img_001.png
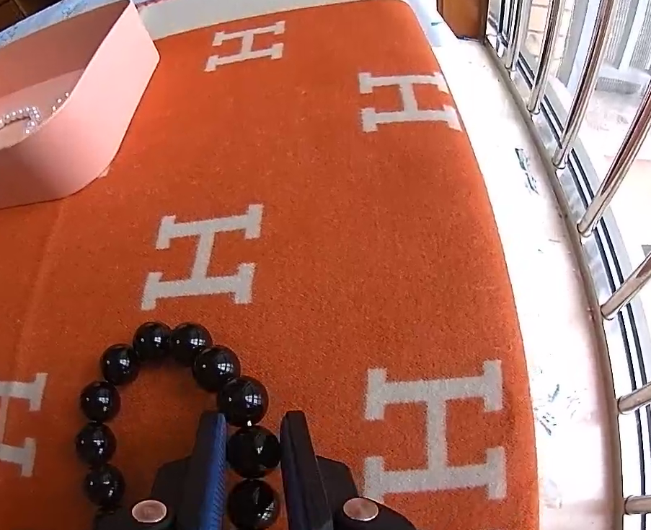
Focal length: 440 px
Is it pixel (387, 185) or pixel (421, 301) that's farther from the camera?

pixel (387, 185)

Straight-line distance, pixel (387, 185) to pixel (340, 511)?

136 mm

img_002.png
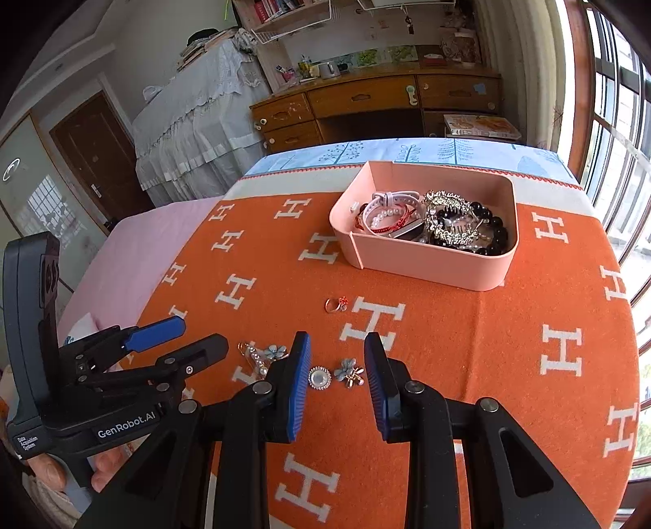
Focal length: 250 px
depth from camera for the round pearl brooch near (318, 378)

190 mm

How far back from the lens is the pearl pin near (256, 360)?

215 mm

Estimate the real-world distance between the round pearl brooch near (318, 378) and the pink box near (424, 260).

129 mm

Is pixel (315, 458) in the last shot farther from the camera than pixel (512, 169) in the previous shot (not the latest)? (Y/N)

N

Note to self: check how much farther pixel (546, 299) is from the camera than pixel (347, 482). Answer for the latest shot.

30 mm

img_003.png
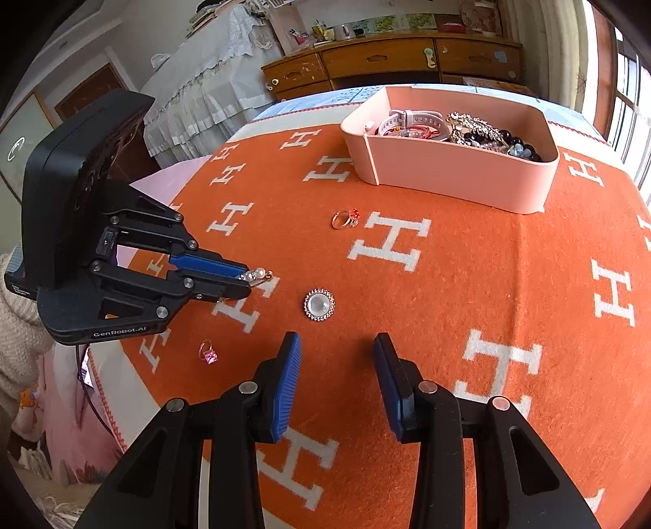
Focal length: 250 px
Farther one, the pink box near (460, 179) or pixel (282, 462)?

the pink box near (460, 179)

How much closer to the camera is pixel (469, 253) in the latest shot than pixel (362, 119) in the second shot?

909 mm

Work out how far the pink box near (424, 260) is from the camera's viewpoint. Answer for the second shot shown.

199 mm

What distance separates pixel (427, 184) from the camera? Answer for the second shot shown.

269 mm

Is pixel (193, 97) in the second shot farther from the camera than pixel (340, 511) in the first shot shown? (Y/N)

Y

